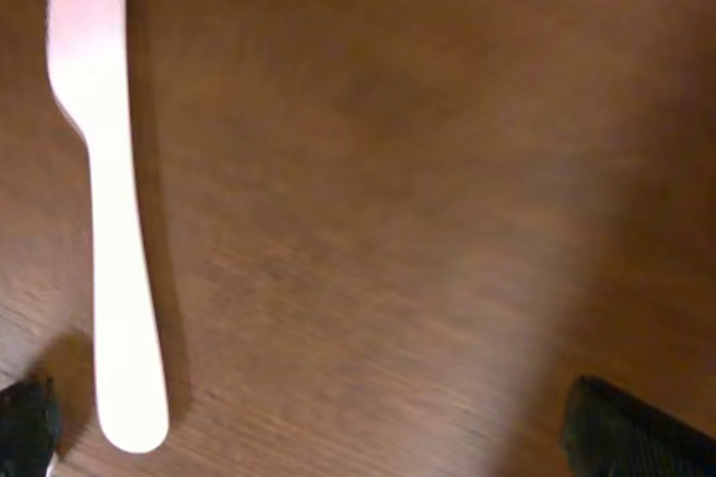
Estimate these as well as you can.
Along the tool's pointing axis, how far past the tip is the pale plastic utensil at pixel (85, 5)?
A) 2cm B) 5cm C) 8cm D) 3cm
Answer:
C
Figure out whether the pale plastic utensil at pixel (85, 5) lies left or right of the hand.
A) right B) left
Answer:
B
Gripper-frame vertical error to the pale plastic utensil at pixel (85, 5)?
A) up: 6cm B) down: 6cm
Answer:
A
